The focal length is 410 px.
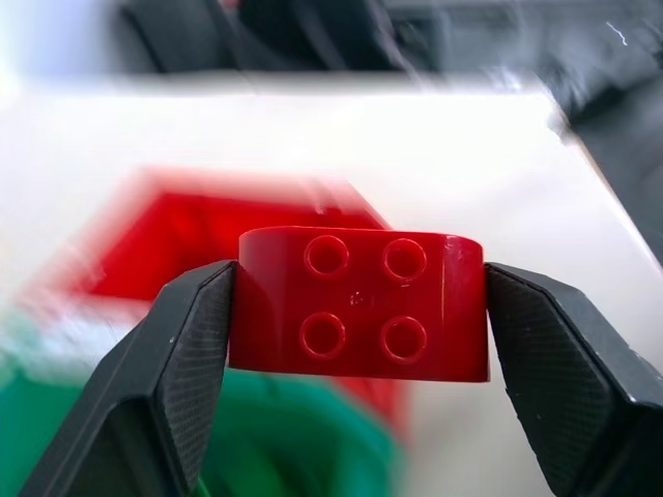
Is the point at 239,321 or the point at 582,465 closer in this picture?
the point at 582,465

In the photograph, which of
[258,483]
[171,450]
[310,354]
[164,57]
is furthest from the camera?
[164,57]

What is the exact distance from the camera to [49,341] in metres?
0.175

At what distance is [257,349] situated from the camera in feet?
0.290

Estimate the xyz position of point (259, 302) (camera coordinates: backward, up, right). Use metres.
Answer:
(-0.090, -0.012, -0.016)

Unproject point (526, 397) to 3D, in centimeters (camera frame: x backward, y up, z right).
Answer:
(-7.9, -2.9, 3.8)

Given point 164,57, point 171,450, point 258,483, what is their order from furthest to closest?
point 164,57
point 258,483
point 171,450

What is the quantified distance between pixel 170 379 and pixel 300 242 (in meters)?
0.040

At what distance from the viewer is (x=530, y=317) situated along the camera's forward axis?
0.079 meters

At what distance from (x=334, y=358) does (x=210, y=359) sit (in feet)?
0.082

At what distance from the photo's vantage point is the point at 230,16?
0.837 metres

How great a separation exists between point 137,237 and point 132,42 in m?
0.729

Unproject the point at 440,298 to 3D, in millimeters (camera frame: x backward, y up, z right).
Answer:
(-87, -10, 23)

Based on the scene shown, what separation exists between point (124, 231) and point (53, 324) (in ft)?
0.216

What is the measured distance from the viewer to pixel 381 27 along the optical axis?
2.387ft

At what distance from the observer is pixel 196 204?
0.836ft

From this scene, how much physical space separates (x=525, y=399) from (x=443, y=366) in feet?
0.054

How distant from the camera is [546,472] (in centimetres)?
7.1

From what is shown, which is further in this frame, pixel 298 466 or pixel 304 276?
pixel 298 466

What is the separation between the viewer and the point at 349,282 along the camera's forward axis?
88mm

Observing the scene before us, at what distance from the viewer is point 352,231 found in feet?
0.298

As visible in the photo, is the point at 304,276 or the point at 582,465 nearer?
the point at 582,465
